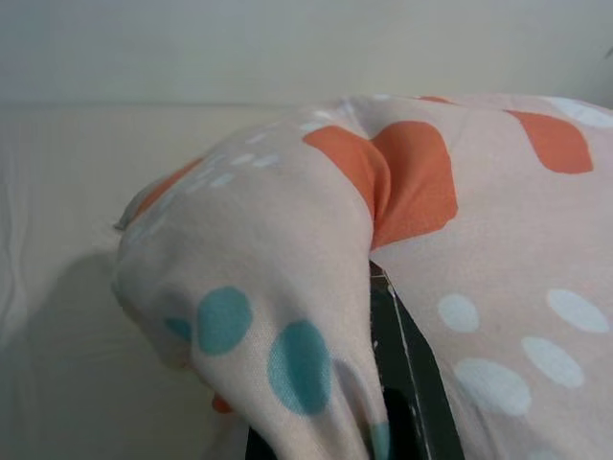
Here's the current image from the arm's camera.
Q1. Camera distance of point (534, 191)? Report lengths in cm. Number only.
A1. 12.5

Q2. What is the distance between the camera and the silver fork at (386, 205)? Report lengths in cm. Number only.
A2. not in view

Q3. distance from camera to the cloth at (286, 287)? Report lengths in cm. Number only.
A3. 6.9

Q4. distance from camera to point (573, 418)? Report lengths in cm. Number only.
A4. 7.9

